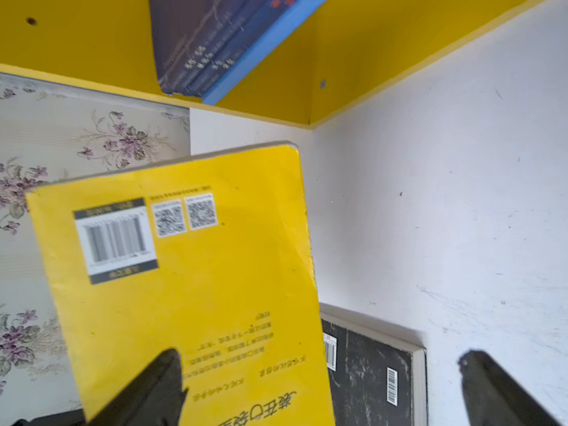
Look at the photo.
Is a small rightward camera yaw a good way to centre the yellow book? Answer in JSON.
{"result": "no"}

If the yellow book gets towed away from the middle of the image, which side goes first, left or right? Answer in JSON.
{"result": "left"}

